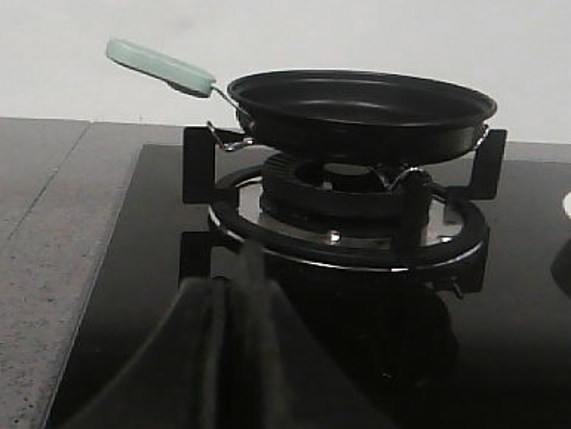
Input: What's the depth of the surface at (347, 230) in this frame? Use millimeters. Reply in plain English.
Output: It's 433 millimetres away.
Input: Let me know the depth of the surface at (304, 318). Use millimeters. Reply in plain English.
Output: It's about 359 millimetres away.
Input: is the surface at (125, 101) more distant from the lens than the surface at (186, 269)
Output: Yes
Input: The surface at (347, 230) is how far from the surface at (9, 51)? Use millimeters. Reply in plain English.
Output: Just about 442 millimetres.
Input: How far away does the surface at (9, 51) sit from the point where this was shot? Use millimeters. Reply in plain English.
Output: The depth is 698 millimetres.
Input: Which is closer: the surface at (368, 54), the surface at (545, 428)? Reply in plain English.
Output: That would be the surface at (545, 428).
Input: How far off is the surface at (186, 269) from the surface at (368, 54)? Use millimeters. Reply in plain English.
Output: They're about 405 millimetres apart.
